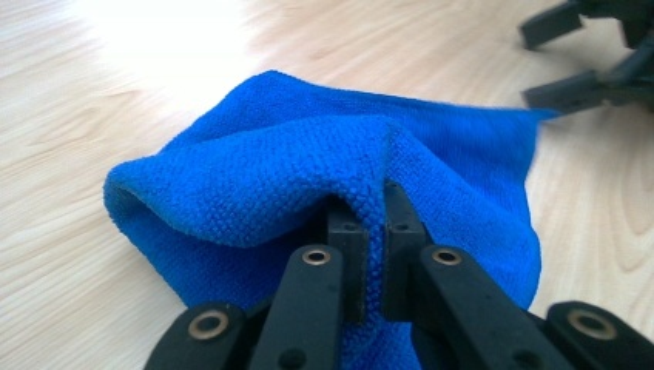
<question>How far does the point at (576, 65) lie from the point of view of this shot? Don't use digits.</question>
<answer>twenty-eight centimetres</answer>
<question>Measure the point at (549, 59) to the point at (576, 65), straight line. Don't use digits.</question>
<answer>two centimetres</answer>
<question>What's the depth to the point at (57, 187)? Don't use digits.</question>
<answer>sixteen centimetres</answer>
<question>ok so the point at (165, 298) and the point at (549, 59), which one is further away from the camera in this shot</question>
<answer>the point at (549, 59)</answer>
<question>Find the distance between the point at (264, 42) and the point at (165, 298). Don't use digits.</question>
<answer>nineteen centimetres</answer>
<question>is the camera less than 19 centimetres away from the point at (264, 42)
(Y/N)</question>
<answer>N</answer>
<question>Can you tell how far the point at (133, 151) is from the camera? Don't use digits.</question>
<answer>eighteen centimetres</answer>
